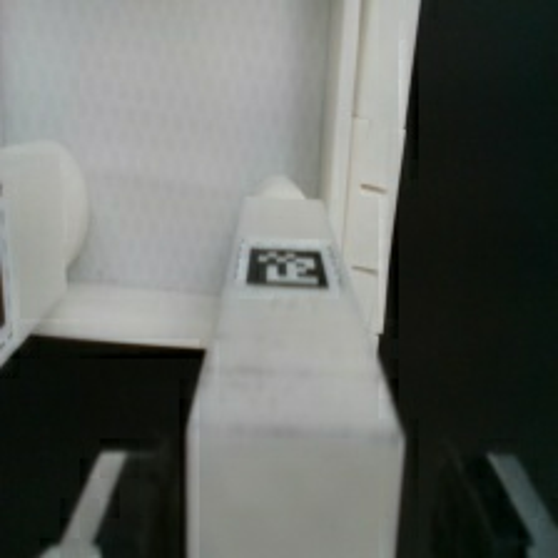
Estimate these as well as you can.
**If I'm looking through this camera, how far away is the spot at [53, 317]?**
I'd say 6.3 inches.

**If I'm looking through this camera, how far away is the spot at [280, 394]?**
I'd say 3.0 inches.

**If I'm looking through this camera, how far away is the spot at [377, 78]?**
I'd say 6.3 inches.

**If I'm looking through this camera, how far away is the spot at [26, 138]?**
I'd say 6.8 inches.

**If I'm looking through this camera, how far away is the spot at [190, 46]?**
I'd say 6.9 inches.

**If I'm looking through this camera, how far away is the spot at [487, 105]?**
I'd say 7.7 inches.

